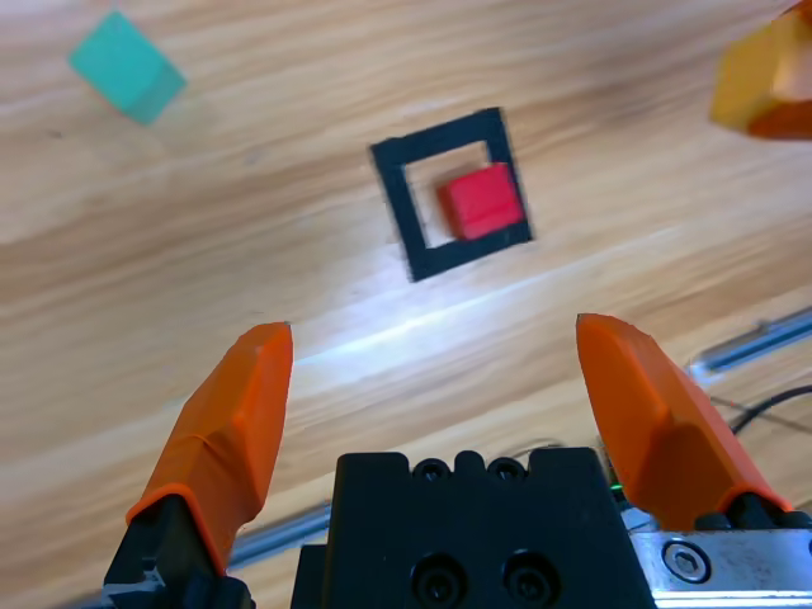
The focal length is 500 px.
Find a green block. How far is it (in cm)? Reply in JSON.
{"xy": [117, 60], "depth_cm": 27.8}
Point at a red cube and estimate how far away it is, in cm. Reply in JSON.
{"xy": [480, 202], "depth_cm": 33.1}
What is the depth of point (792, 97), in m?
0.231
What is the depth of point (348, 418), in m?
0.379
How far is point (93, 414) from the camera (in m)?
0.344
